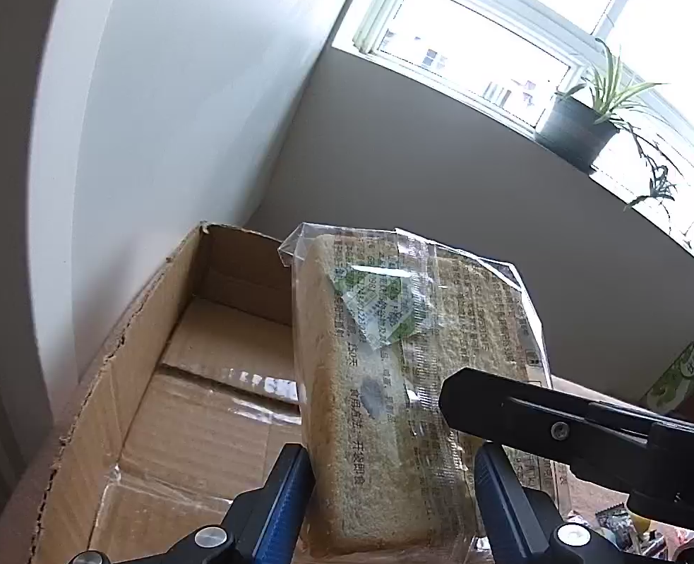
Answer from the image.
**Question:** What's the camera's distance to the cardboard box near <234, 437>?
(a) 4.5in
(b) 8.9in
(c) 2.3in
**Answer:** b

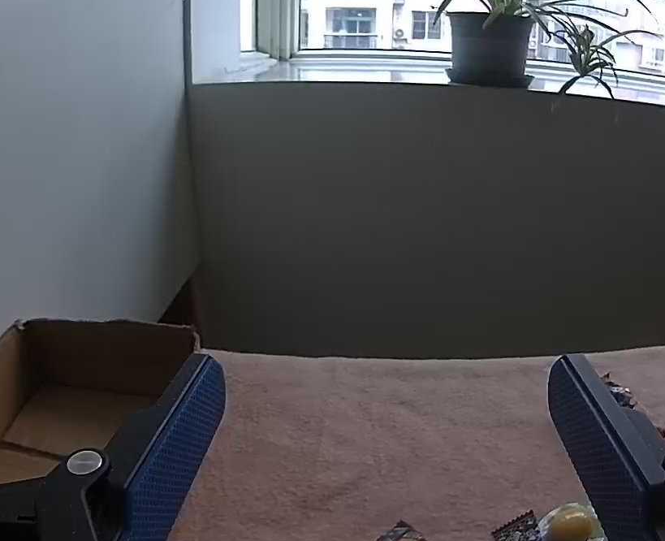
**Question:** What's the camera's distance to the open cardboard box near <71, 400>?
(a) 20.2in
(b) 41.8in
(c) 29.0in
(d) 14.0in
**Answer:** d

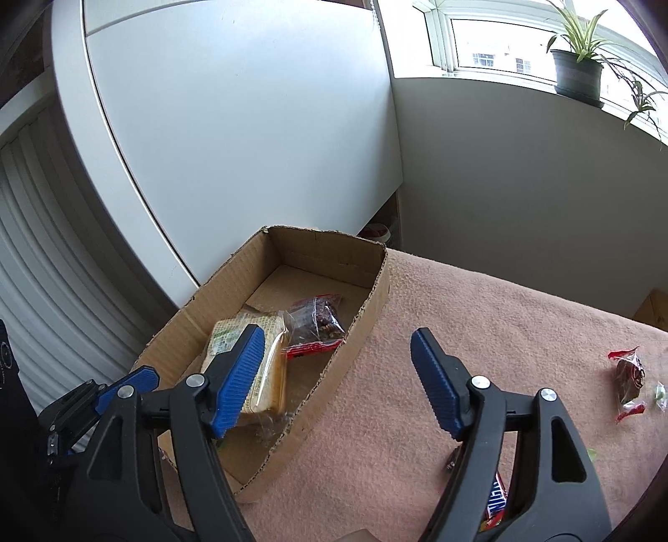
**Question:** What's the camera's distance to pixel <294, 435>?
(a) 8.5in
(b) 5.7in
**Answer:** b

